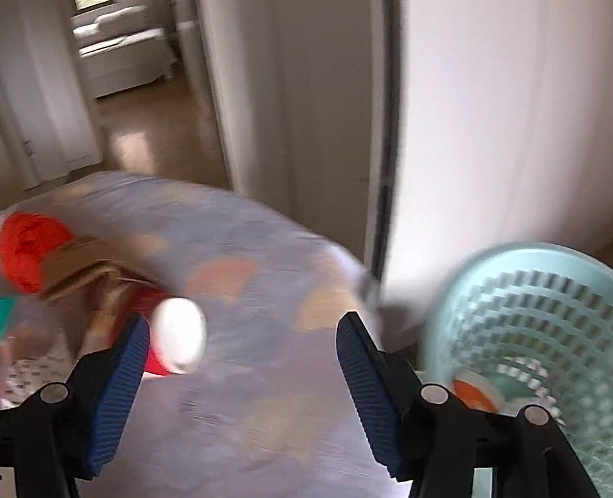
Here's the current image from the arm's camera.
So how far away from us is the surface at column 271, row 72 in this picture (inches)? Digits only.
37.7
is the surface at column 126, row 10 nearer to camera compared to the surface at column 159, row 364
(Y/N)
N
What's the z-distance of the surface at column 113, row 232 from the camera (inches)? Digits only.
12.8
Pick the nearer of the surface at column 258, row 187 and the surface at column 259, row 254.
surface at column 259, row 254
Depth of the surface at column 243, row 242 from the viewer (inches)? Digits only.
12.3
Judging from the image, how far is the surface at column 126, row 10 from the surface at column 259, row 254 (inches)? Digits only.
176.4
